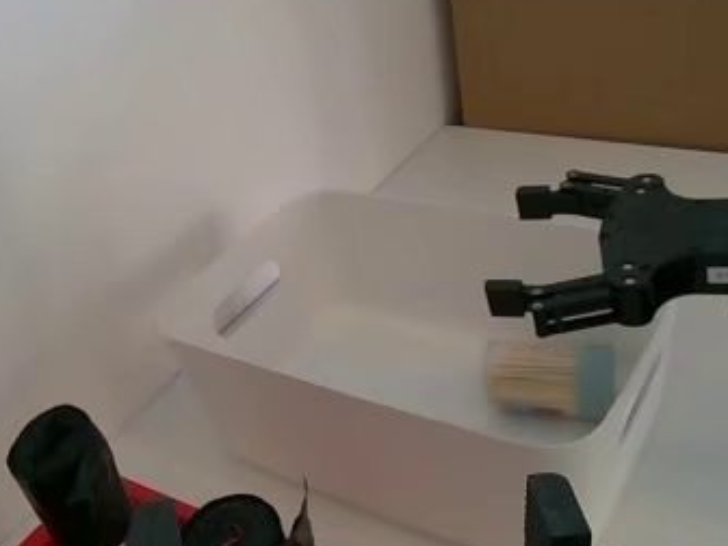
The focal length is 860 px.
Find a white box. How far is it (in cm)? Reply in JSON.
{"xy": [330, 339], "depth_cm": 69.1}
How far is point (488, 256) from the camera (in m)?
0.614
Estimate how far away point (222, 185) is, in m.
0.708
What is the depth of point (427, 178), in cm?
89.6
